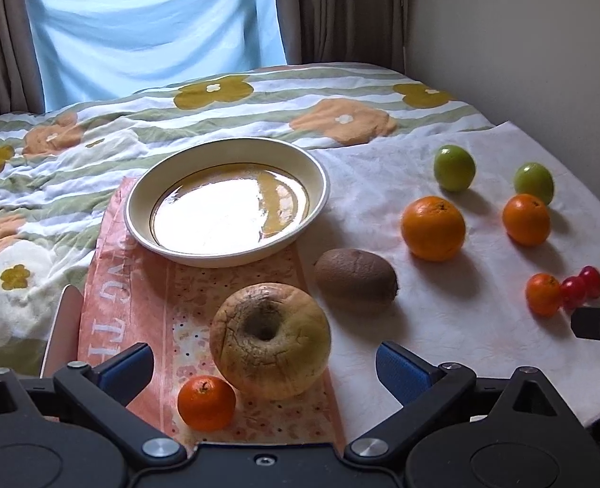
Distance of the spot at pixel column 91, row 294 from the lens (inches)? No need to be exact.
10 in, roughly.
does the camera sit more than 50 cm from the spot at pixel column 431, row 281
Nope.
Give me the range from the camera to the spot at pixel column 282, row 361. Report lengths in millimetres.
Its depth is about 183 mm.
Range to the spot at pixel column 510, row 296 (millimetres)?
Maybe 276 mm.
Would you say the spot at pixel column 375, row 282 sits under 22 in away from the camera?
Yep.
